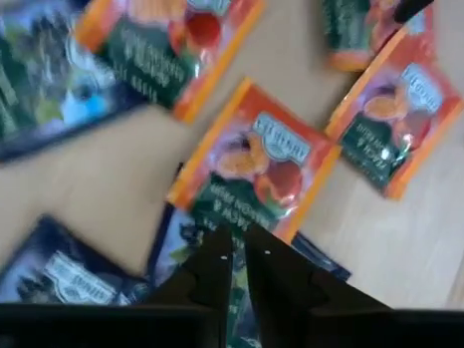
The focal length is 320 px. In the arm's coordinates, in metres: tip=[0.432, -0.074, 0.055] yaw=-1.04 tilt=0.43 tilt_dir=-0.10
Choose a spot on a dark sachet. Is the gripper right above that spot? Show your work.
Dark sachet: pixel (174, 234)
Where the gripper would land: (193, 222)
Error right in the image ≈ -0.008 m
Error up in the image ≈ -0.007 m
Image right, in the arm's axes = (cos(yaw), sin(yaw)) = (cos(-1.04), sin(-1.04)) = (0.506, -0.862)
Image up, in the arm's axes = (-sin(yaw), cos(yaw)) = (0.862, 0.506)
Move = error right × image right + error up × image up = -0.008 × (0.506, -0.862) + (-0.007) × (0.862, 0.506) = (-0.010, 0.003) m
New position = tip + move = (0.432, -0.074) + (-0.010, 0.003) = (0.422, -0.071) m
Length of the move = √((-0.010)² + 0.003²) = 0.010 m
Lined up (within 0.02 m)? 0.010 < 0.02, so yes
